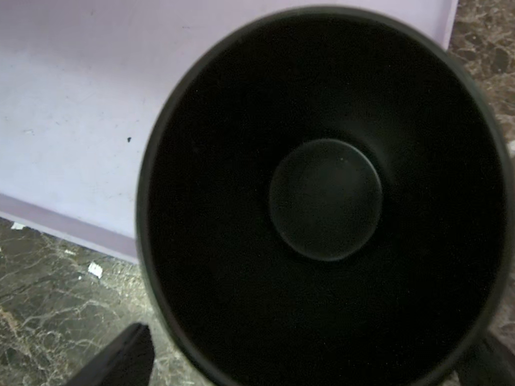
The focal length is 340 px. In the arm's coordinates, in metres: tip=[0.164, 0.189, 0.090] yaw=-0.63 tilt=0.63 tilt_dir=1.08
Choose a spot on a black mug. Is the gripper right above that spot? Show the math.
Black mug: at (328, 197)
Going straight down, the gripper lands at: (296, 340)
Error right in the image ≈ 0.009 m
Error up in the image ≈ 0.037 m
Image right, in the arm's axes = (cos(yaw), sin(yaw)) = (cos(-0.63), sin(-0.63)) = (0.808, -0.589)
Image up, in the arm's axes = (-sin(yaw), cos(yaw)) = (0.589, 0.808)
Move = error right * image right + error up * image up = 0.009 * (0.808, -0.589) + 0.037 * (0.589, 0.808) = (0.029, 0.025) m
New position = tip + move = (0.164, 0.189) + (0.029, 0.025) = (0.193, 0.214) m
Length of the move = sqrt(0.029^2 + 0.025^2) = 0.038 m
Lined up (within 0.02 m)? 0.038 >= 0.02, so no
